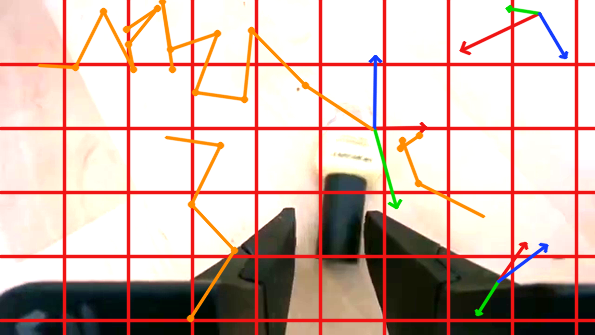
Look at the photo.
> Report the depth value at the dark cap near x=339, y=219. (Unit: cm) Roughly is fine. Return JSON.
{"answer_cm": 11}
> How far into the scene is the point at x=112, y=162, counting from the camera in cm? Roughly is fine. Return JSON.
{"answer_cm": 12}
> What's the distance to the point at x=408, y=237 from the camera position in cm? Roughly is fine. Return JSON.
{"answer_cm": 8}
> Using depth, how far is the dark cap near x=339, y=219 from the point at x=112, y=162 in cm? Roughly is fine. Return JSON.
{"answer_cm": 10}
